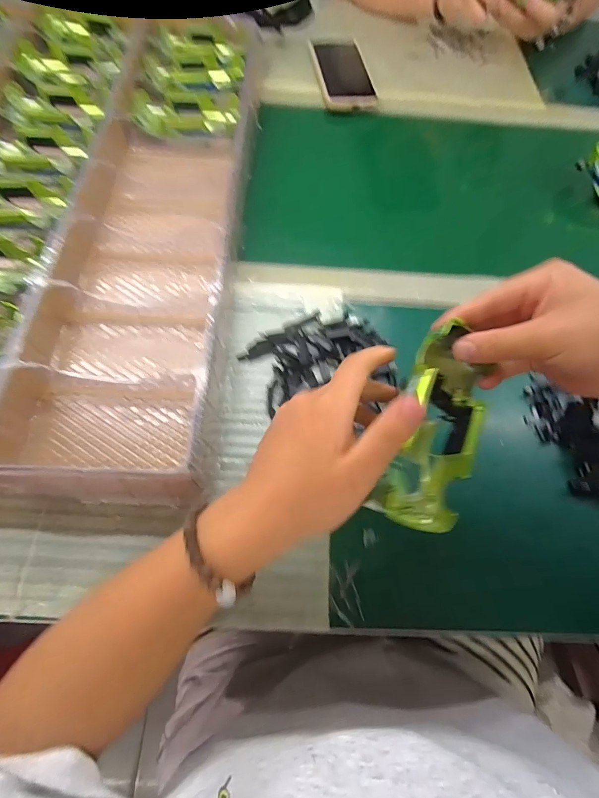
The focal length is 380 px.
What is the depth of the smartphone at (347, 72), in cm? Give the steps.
Opposite edges: (331, 40), (352, 111)
True span across the line of sight ≈ 10.8 cm
Span in the image = sqrt((352 - 331)^2 + (111 - 40)^2) = 74 px
Distance from the camera = focal length * true span / span in the image = 380 * 10.8 / 74 = 55.5 cm
